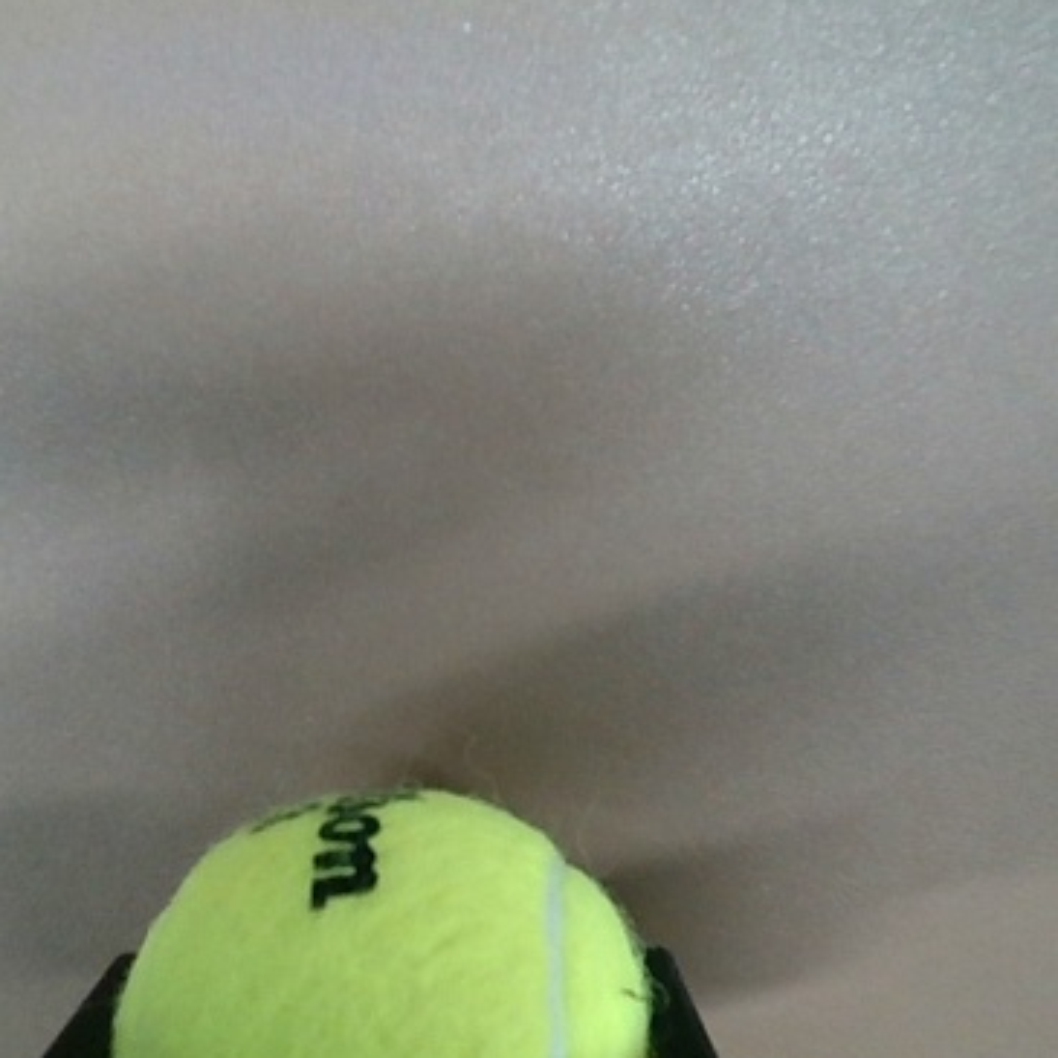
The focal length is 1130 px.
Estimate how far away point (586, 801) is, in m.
0.175
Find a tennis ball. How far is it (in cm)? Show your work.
Location: (381, 1027)
Edge pixels: (114, 1034), (647, 1034)
Apparent span = 647 − 114 = 533 px
Physical span ≈ 5.9 cm
Depth = focal length × physical span ÷ apparent span = 1130 × 5.9 ÷ 533 = 12.5 cm
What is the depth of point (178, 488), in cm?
16.5
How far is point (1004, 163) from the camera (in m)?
0.148
